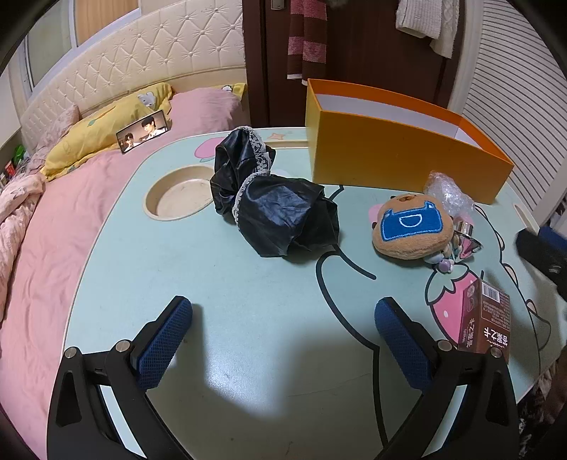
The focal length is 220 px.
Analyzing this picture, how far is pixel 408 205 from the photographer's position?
0.393 ft

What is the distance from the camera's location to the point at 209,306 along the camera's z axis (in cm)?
11.4

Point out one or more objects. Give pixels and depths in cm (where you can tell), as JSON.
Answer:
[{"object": "orange box", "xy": [400, 159], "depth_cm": 15.3}, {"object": "round plush bear pouch", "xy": [413, 226], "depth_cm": 11.1}, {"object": "crinkled plastic wrap", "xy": [448, 193], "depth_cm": 13.9}, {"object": "small brown carton", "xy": [487, 320]}, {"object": "pale green cartoon table", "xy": [227, 283], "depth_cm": 12.4}]

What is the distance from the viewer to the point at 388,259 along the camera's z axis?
0.133 metres

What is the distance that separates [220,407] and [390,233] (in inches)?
5.29

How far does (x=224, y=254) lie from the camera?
13.7 cm

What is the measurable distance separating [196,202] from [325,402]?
0.176 m

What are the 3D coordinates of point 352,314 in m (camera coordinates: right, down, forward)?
(0.039, 0.043, 0.111)

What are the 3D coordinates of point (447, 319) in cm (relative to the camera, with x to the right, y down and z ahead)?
(10.7, 5.4, 10.3)

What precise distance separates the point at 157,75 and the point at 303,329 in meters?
0.982

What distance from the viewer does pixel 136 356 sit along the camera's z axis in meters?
0.056

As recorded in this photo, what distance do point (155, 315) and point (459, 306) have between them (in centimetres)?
19.9

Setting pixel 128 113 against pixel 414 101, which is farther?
pixel 128 113

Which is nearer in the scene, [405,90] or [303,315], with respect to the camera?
[303,315]

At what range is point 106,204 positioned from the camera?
323 millimetres

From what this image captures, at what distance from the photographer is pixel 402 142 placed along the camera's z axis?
139 millimetres

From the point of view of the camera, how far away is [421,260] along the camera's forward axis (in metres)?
0.132

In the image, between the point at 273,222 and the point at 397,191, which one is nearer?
the point at 273,222
